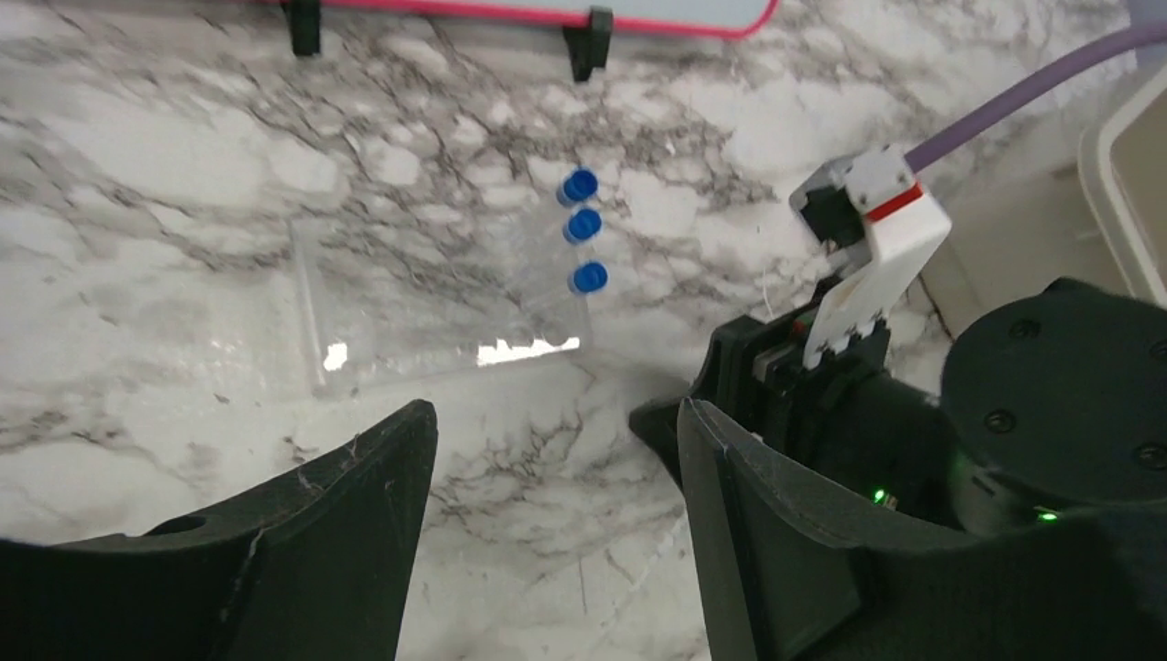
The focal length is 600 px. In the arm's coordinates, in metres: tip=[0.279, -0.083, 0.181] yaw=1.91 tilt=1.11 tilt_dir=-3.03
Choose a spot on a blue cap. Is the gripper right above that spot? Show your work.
Blue cap: at (585, 221)
Where the gripper would land: (430, 432)
Gap right in the picture ≈ 0.044 m
Gap up in the picture ≈ 0.087 m
Picture right, in the arm's axes = (cos(yaw), sin(yaw)) = (cos(1.91), sin(1.91)) = (-0.333, 0.943)
Picture up, in the arm's axes = (-sin(yaw), cos(yaw)) = (-0.943, -0.333)
Move = gap right × picture right + gap up × picture up = 0.044 × (-0.333, 0.943) + 0.087 × (-0.943, -0.333) = (-0.097, 0.013) m
Target = tip + move = (0.279, -0.083) + (-0.097, 0.013) = (0.182, -0.070) m
Distance to move = √((-0.097)² + 0.013²) = 0.098 m
Lined up (within 0.02 m)? 0.098 ≥ 0.02, so no
